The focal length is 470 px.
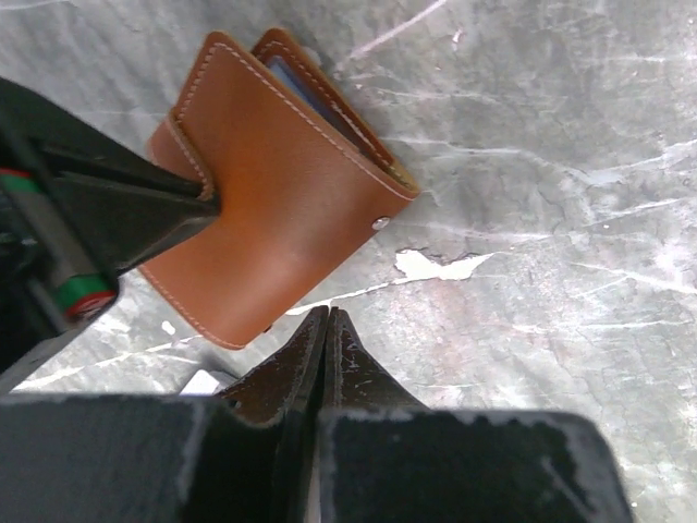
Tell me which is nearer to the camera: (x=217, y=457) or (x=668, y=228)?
(x=217, y=457)

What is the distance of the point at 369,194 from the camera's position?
0.16 meters

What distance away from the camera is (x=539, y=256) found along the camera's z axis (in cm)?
16.0

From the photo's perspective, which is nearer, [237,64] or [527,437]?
[527,437]

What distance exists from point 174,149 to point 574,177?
0.13m

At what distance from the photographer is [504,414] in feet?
0.11

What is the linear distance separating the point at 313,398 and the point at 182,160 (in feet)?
0.38

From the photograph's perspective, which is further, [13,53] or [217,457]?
[13,53]

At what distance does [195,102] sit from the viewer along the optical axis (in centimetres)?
15.8

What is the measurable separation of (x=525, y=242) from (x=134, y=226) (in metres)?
0.12

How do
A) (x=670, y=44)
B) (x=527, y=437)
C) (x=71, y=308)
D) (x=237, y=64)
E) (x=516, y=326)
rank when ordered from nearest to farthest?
(x=527, y=437)
(x=71, y=308)
(x=670, y=44)
(x=237, y=64)
(x=516, y=326)

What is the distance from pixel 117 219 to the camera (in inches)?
4.28

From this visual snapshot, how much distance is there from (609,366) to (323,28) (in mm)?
153

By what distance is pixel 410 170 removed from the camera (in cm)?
16.1

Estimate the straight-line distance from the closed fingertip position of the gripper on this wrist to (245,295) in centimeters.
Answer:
4.9

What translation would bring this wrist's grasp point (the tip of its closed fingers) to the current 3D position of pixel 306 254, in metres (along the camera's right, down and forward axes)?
(-0.010, -0.021, 0.021)

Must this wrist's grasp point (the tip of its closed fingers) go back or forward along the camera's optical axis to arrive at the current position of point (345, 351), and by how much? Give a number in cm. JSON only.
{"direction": "back", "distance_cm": 4.5}

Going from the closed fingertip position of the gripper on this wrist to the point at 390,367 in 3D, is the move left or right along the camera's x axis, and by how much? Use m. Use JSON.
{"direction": "right", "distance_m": 0.023}

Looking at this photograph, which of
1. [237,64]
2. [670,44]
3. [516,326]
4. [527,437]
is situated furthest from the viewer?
[516,326]

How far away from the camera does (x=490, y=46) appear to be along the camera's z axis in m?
0.14

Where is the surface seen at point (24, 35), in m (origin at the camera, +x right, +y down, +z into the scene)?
(-0.126, -0.088, 0.182)

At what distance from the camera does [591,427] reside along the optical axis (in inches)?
1.33

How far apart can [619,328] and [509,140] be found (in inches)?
3.04

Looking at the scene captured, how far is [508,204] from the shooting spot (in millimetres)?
156

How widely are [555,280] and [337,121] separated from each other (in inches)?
3.64

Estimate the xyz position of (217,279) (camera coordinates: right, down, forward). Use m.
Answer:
(-0.051, 0.007, 0.183)

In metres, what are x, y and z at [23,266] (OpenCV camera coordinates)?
(-0.054, 0.001, 0.078)
